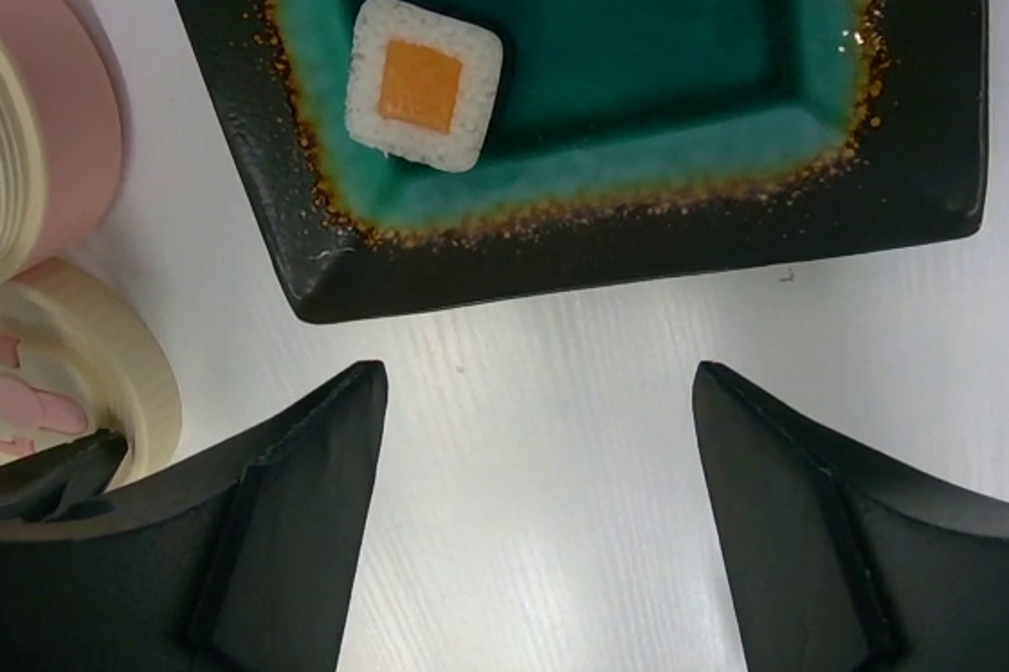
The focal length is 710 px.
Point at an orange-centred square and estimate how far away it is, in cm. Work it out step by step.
Pixel: (420, 74)
Endpoints: (411, 123), (427, 47)
Size in pixels = √((427 - 411)² + (123 - 47)²) = 78 px
Real size ≈ 2.0 cm
Depth = focal length · real size / size in pixels = 710 · 2.0 / 78 = 18.2 cm
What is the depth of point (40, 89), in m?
0.202
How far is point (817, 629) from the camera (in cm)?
8.4
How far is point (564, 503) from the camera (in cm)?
27.5
